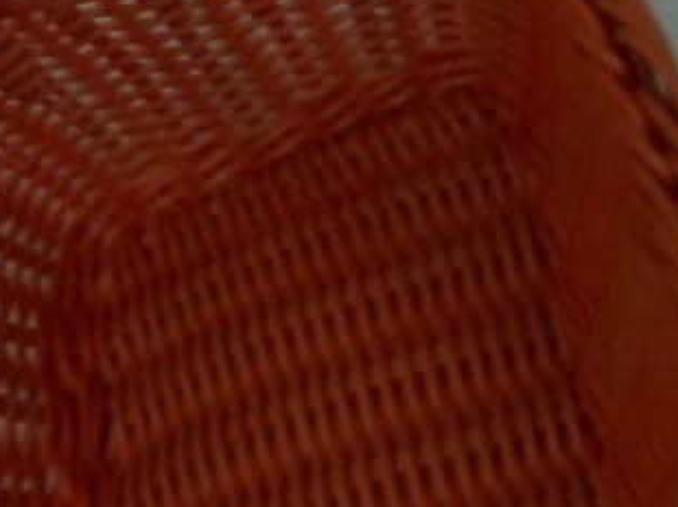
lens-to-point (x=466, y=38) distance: 0.360 m
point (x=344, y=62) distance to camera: 0.372 m
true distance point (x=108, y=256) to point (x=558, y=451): 0.153 m
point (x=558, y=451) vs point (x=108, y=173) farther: Point (x=108, y=173)
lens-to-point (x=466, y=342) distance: 0.338 m
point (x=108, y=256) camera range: 0.398 m
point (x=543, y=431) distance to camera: 0.317 m
